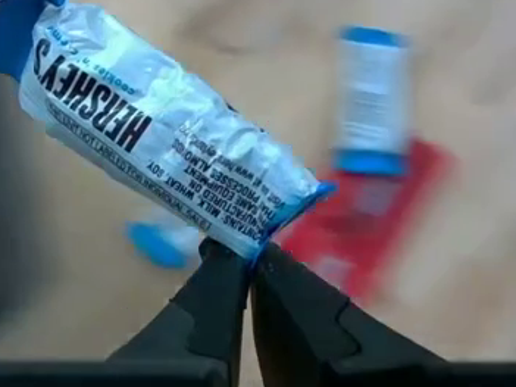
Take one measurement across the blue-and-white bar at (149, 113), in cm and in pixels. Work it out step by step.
Real span ~ 2.7 cm
Opposite edges: (107, 174), (182, 68)
Span in pixels = sqrt((182 - 107)**2 + (174 - 68)**2) = 130 px
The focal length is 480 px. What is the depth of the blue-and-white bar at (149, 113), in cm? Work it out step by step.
Distance = focal length * real span / span in pixels = 480 * 2.7 / 130 = 10.0 cm
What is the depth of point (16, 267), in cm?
26.7
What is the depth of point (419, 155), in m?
0.288
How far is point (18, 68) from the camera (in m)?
0.099
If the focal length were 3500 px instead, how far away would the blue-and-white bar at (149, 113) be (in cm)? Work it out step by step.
Distance = focal length * real span / span in pixels = 3500 * 2.7 / 130 = 72.7 cm
